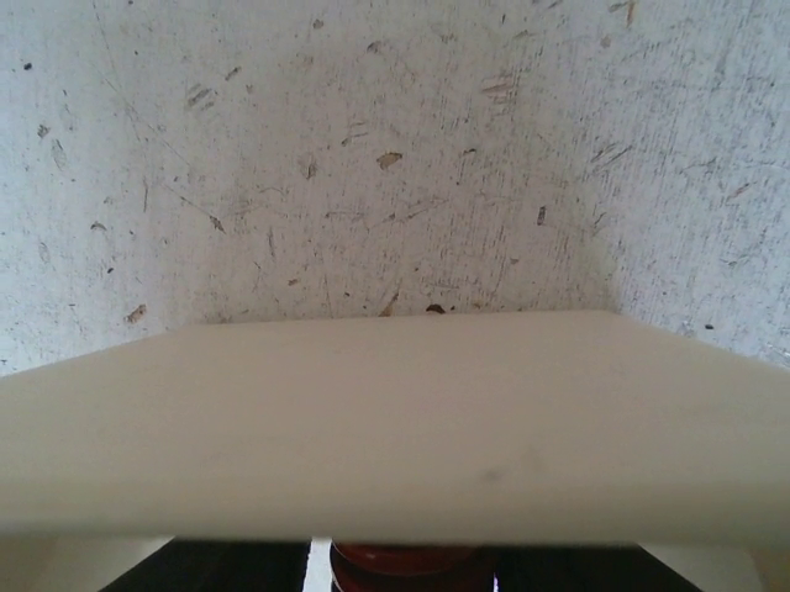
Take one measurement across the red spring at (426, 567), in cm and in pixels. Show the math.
Actual size ~ 2.6 cm
Opposite edges: (332, 567), (494, 567)
Apparent size = 494 - 332 = 162 px
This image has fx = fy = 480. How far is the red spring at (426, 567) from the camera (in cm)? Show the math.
Depth = focal length * actual size / apparent size = 480 * 2.6 / 162 = 7.7 cm
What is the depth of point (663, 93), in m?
0.09
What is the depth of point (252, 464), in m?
0.04
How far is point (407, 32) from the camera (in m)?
0.09
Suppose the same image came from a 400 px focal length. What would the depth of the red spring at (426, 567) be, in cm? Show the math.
Depth = focal length * actual size / apparent size = 400 * 2.6 / 162 = 6.4 cm
